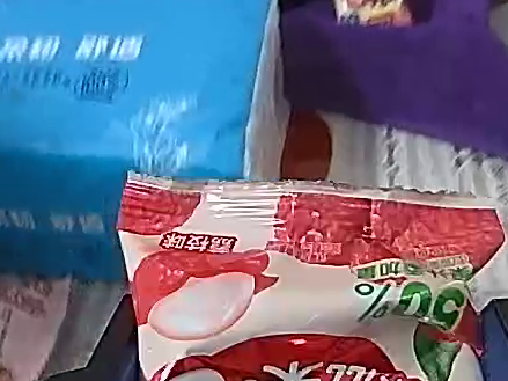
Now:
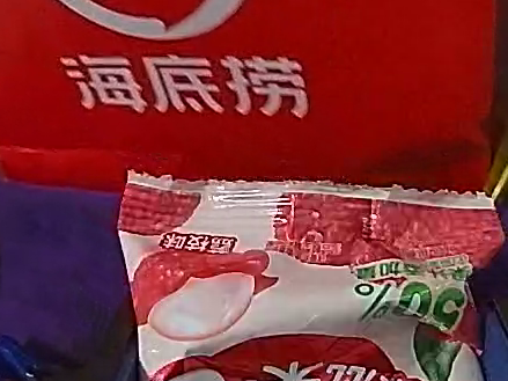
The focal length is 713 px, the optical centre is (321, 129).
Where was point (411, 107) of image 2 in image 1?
out of view
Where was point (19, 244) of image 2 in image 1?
out of view
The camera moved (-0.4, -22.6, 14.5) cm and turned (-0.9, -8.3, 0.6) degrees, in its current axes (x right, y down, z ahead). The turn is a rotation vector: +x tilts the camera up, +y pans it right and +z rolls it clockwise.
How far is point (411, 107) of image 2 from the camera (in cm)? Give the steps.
In image 1: out of view, so can't triangulate
Depth by eye ~ 24.9 cm
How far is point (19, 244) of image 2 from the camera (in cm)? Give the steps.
In image 1: out of view, so can't triangulate
Depth by eye ~ 30.8 cm
